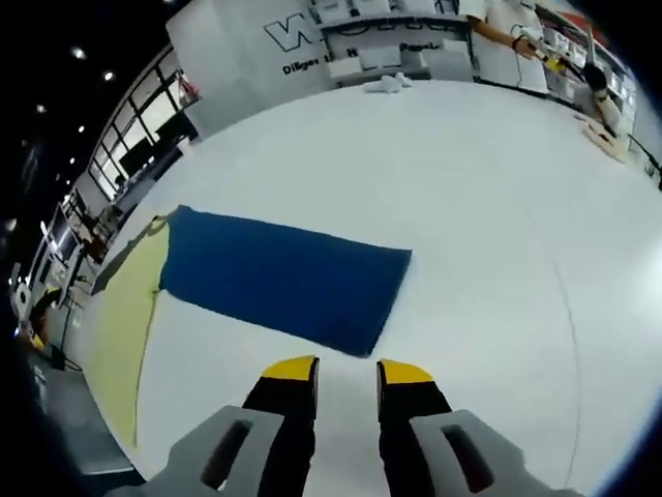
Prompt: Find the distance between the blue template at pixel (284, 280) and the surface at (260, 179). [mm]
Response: 216

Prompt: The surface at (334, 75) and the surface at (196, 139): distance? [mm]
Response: 1691

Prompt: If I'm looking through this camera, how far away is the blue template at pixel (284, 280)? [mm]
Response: 186

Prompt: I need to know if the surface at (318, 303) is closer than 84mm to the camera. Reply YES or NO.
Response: NO

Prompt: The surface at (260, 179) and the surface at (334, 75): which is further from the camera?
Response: surface at (334, 75)

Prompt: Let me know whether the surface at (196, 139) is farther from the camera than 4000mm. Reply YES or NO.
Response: NO

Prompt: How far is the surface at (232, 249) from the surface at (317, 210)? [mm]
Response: 108

